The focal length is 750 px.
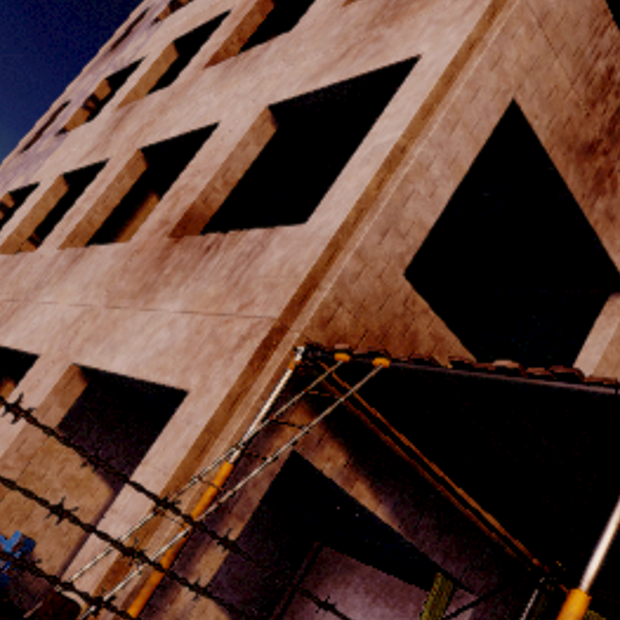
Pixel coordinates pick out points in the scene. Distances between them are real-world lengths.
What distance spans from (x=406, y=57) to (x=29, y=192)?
13303 millimetres

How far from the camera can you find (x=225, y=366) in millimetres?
6122

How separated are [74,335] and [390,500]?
4.52m

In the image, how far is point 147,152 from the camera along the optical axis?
1321 cm

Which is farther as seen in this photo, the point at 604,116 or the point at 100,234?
the point at 100,234

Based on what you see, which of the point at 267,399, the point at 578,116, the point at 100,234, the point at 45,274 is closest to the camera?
the point at 267,399

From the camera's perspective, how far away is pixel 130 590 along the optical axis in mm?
5241

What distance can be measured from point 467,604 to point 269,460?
3.67 metres

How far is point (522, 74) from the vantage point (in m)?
7.41

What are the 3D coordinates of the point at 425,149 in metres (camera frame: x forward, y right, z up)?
(6.72, 1.04, 1.36)

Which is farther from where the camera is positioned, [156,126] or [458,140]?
[156,126]

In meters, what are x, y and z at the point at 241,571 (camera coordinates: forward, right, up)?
(14.95, -1.34, -5.35)

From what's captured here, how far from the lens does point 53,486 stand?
12903mm

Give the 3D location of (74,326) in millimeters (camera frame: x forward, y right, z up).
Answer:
(9408, -2767, -258)

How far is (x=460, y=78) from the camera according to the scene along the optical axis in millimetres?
7055

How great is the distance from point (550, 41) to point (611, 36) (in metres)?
1.06

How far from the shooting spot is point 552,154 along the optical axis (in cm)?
772

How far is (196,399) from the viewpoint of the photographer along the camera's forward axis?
6.08 meters

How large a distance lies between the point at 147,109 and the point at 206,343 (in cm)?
931

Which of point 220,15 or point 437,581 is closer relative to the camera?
point 437,581

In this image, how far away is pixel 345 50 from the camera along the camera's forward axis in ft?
30.5

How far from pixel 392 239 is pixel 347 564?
10.4 metres

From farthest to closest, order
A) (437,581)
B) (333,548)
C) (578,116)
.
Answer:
(333,548) → (437,581) → (578,116)
